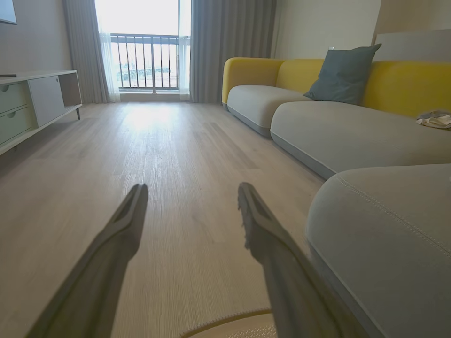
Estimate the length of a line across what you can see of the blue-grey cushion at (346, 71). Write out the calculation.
Physical span ≈ 35.4 cm
Endpoints: (323, 64), (368, 79)
Span in pixels = √((368 − 323)² + (79 − 64)²) = 47 px
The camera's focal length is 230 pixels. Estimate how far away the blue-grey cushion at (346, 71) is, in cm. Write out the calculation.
Distance = focal length × physical span ÷ span in pixels = 230 × 35.4 ÷ 47 = 173.2 cm
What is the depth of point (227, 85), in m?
2.817
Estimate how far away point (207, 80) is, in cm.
342.9
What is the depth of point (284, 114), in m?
1.589
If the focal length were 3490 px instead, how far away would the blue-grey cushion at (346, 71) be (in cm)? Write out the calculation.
Distance = focal length × physical span ÷ span in pixels = 3490 × 35.4 ÷ 47 = 2628.6 cm
